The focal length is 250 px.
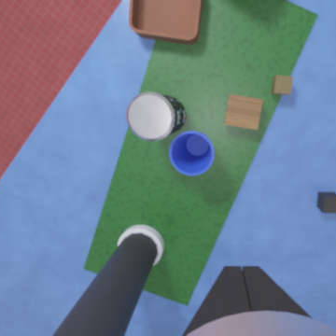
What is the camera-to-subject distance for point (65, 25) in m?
1.156

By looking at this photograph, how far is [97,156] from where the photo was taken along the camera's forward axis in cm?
51.3

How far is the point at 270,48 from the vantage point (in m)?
0.399

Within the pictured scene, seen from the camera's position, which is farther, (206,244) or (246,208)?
(206,244)

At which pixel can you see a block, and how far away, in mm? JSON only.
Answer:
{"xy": [243, 111], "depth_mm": 401}

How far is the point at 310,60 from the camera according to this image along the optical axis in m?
0.391

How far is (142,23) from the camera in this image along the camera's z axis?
0.433 metres

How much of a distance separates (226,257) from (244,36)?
0.423 meters

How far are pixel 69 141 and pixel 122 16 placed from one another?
9.56 inches

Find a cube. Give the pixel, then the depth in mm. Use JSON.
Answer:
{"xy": [282, 85], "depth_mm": 382}

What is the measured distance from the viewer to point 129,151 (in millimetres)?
495

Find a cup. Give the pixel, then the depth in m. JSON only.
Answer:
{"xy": [191, 153], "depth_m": 0.466}

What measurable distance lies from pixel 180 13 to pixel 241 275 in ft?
1.419

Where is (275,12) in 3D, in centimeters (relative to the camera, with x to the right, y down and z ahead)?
(17.6, -25.6, 38.5)

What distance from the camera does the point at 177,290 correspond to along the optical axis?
0.546m

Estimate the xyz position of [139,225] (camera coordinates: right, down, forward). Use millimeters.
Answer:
(-53, 117, 524)

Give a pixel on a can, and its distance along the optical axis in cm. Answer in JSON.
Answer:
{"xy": [155, 116], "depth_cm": 34.5}

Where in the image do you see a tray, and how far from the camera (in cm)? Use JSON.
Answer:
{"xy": [166, 20], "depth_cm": 42.4}

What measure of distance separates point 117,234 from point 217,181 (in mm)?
237

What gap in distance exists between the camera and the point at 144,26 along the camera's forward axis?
43.4 centimetres
